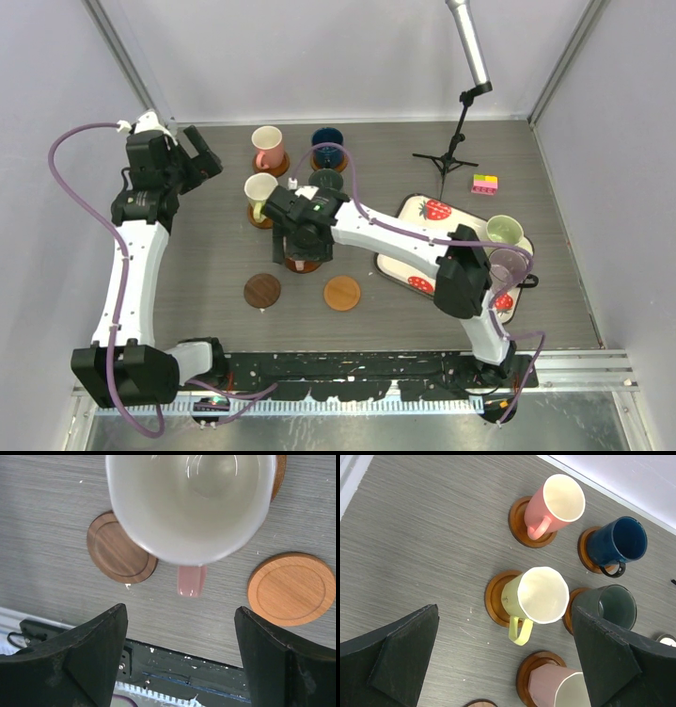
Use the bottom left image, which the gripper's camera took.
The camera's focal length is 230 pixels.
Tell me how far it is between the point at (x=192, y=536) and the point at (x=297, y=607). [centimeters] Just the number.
17.3
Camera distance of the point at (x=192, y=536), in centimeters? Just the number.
13.9
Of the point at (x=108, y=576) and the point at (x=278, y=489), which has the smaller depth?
point at (x=278, y=489)
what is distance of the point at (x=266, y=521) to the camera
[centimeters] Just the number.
21.6
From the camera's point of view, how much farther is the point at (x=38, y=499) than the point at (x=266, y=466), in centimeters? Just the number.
18.5
